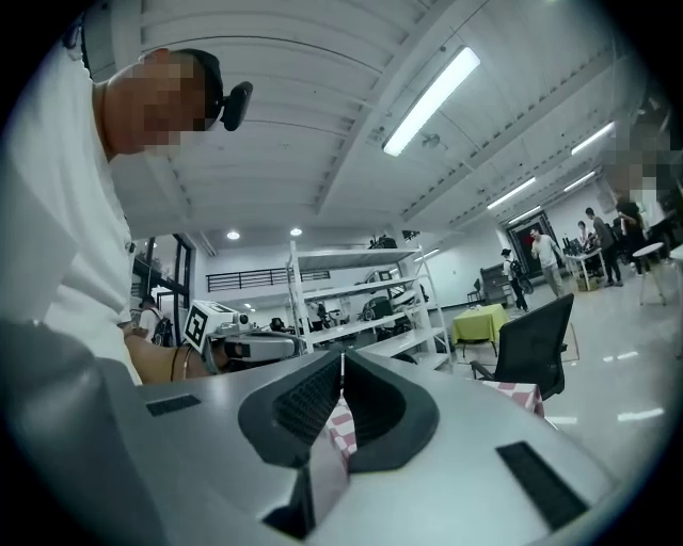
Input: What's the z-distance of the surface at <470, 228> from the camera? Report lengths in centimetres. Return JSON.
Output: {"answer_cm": 423}
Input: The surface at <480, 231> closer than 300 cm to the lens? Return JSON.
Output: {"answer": false}
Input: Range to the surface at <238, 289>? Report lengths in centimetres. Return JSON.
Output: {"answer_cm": 679}
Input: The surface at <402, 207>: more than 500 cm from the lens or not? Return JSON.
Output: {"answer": false}
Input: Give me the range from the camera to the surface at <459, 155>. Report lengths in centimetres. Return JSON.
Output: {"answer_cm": 180}
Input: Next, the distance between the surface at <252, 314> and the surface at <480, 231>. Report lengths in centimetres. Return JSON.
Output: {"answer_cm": 1065}
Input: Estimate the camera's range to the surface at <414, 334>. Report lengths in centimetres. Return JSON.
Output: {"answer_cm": 224}
